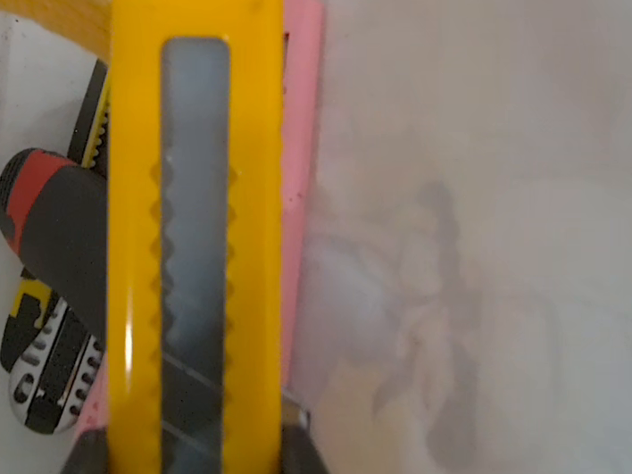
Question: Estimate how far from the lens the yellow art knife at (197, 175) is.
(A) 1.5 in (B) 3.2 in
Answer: (B) 3.2 in

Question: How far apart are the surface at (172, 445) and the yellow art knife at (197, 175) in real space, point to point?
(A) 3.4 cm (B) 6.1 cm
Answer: (A) 3.4 cm

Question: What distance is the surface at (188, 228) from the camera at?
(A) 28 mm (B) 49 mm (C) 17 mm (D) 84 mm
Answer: (D) 84 mm

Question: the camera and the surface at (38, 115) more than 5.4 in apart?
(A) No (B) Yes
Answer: (B) Yes

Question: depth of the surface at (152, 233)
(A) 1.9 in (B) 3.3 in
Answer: (B) 3.3 in

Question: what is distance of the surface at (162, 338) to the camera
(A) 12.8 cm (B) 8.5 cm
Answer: (B) 8.5 cm

